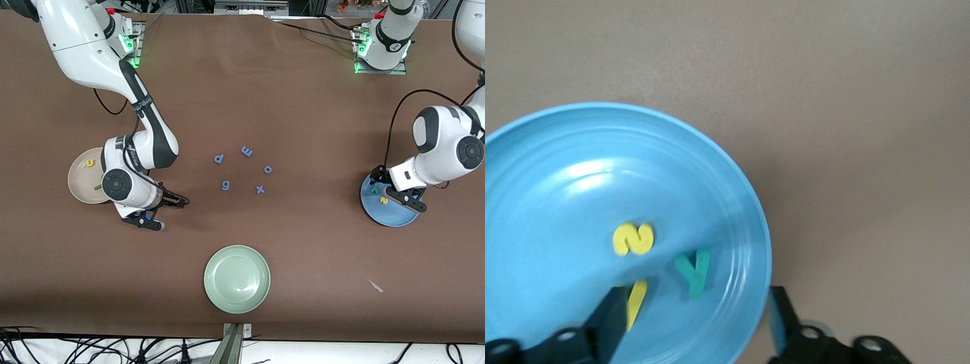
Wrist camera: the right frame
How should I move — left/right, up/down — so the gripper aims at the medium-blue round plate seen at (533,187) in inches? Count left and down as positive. [4.0, -2.2]
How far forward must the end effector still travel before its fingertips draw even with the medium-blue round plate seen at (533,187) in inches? 1.0
